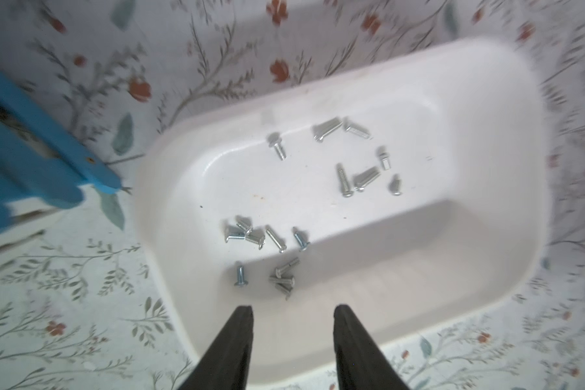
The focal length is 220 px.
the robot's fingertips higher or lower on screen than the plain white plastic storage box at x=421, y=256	lower
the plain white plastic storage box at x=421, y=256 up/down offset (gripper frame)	4.7 cm down
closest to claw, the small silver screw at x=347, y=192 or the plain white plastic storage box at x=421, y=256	the small silver screw
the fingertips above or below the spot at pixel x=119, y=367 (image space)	above
